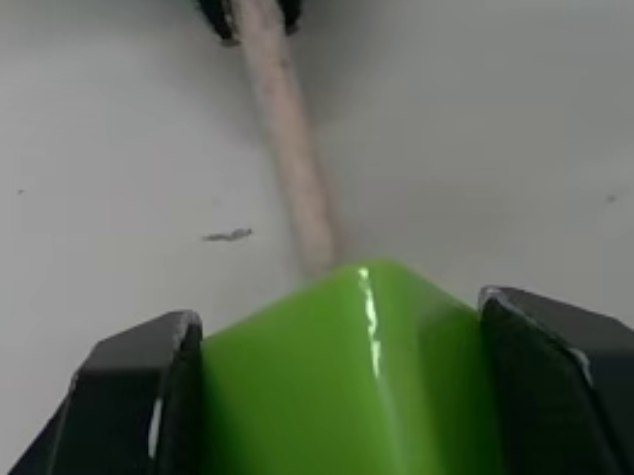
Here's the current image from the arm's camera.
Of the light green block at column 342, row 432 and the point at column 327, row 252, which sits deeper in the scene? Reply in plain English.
In terms of distance to the camera, between the light green block at column 342, row 432 and the point at column 327, row 252 the larger belongs to the point at column 327, row 252.
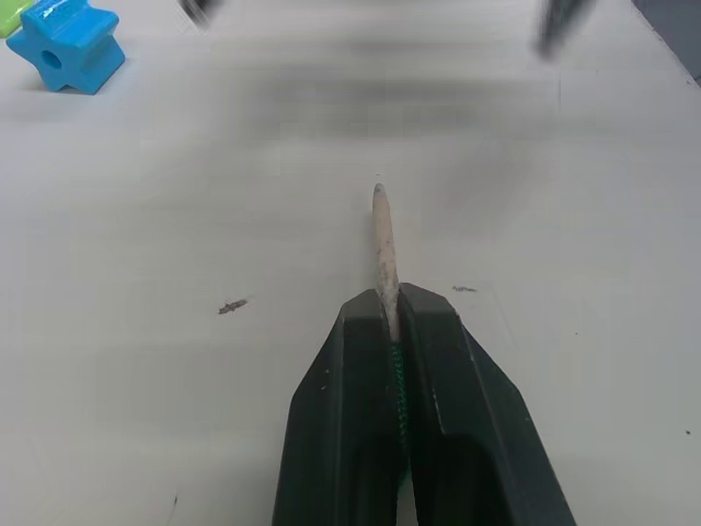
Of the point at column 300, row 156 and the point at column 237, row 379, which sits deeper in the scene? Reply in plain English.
In terms of distance to the camera, between the point at column 300, row 156 and the point at column 237, row 379 the larger belongs to the point at column 300, row 156.
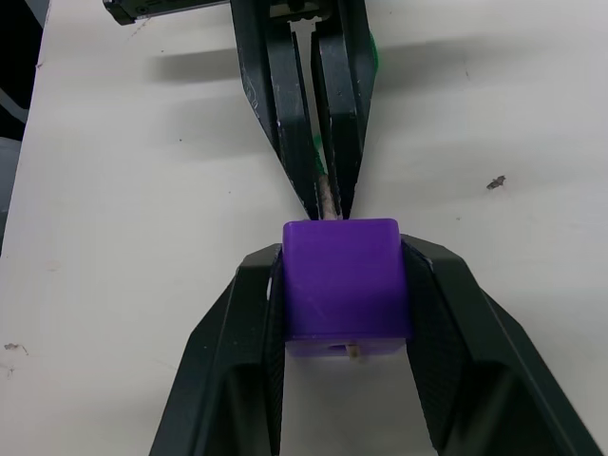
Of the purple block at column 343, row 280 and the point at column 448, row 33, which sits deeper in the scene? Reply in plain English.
In terms of distance to the camera, between the purple block at column 343, row 280 and the point at column 448, row 33 the larger belongs to the point at column 448, row 33.
